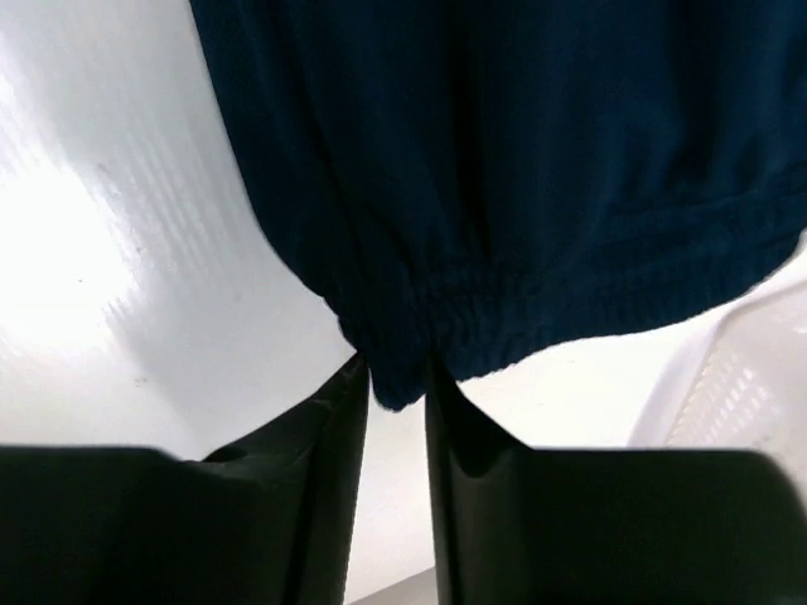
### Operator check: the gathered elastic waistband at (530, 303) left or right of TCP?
right

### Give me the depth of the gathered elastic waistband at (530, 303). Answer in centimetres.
17.9

